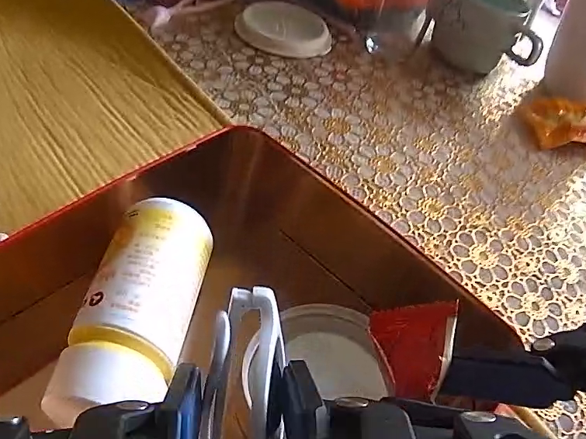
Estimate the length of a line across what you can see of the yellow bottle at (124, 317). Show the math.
True size ≈ 4.3 cm
Edge pixels: (83, 300), (184, 342)
Size in pixels = sqrt((184 - 83)^2 + (342 - 300)^2) = 109 px
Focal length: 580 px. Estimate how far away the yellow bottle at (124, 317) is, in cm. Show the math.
Distance from the camera = focal length * true size / size in pixels = 580 * 4.3 / 109 = 22.9 cm
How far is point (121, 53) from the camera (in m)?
0.419
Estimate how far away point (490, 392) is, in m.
0.178
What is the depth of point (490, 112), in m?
0.458
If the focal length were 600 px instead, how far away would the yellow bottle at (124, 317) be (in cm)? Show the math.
Distance from the camera = focal length * true size / size in pixels = 600 * 4.3 / 109 = 23.7 cm
